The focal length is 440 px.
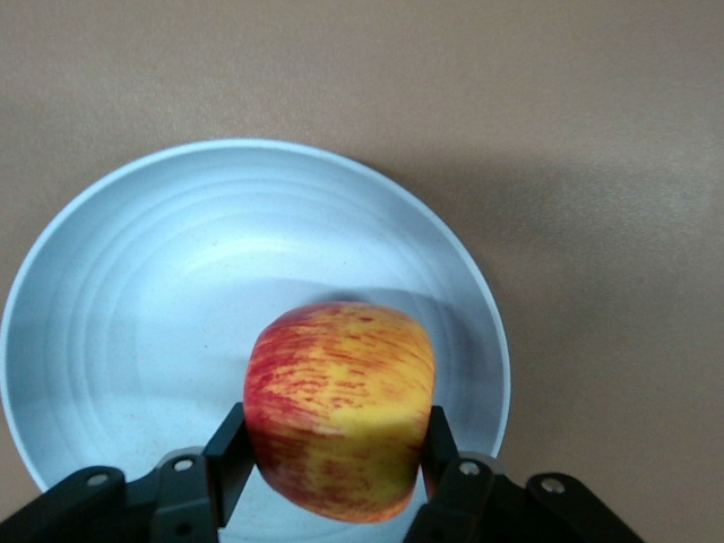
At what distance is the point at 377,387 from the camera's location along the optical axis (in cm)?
12.4

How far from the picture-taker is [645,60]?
0.554ft

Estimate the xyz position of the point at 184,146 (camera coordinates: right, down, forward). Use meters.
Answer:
(-0.062, -0.044, 0.149)

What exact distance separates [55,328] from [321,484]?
12.7cm

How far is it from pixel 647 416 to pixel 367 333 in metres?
0.159

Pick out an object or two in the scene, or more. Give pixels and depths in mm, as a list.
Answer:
- pale blue plate [137,294]: 180 mm

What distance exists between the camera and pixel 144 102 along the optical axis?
0.169m

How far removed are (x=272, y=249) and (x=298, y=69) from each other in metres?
0.070

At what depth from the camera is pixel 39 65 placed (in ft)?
0.545

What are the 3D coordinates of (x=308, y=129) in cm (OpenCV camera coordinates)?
(-2.3, -5.8, 17.2)

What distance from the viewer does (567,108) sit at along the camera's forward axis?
17.3 cm

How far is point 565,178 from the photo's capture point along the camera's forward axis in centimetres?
17.9

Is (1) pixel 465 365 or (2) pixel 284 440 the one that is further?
(1) pixel 465 365

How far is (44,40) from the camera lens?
164 mm

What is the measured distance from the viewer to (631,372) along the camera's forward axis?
0.199 m

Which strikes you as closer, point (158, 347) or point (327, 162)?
point (327, 162)

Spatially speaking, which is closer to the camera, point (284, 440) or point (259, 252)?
point (284, 440)

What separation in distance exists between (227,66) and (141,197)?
60mm
